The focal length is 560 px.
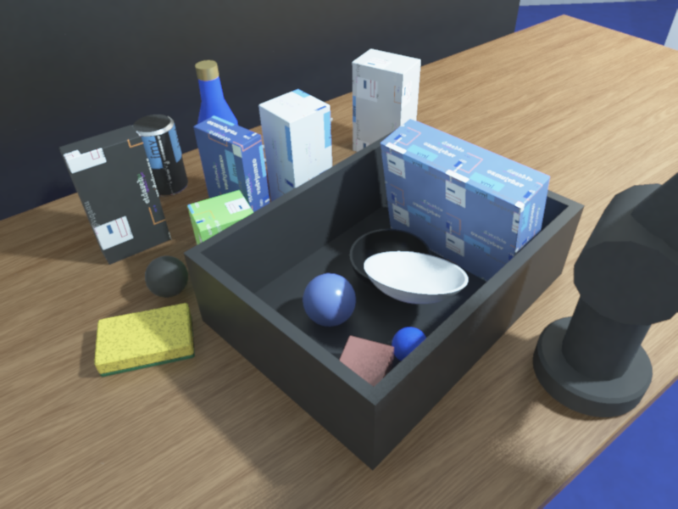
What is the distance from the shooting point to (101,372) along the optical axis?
0.66m

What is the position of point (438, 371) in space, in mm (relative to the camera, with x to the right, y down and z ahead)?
(104, 123, 584)

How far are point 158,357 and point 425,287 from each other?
0.34 meters

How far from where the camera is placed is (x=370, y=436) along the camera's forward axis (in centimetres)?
53.6

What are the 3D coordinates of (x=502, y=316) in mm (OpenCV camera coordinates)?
(194, 74, 664)

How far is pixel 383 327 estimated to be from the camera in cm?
71.6

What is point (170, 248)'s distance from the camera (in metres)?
0.84

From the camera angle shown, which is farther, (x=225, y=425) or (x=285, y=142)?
(x=285, y=142)

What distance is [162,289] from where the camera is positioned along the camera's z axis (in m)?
0.73

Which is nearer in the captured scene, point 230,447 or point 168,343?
point 230,447

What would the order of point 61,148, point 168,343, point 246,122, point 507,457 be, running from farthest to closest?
1. point 246,122
2. point 61,148
3. point 168,343
4. point 507,457

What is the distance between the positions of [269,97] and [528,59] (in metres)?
0.62

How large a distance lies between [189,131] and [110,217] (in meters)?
0.48

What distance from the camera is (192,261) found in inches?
25.47

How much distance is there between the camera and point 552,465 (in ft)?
1.89

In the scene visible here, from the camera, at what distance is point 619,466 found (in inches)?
54.23

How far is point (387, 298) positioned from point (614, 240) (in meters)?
0.33
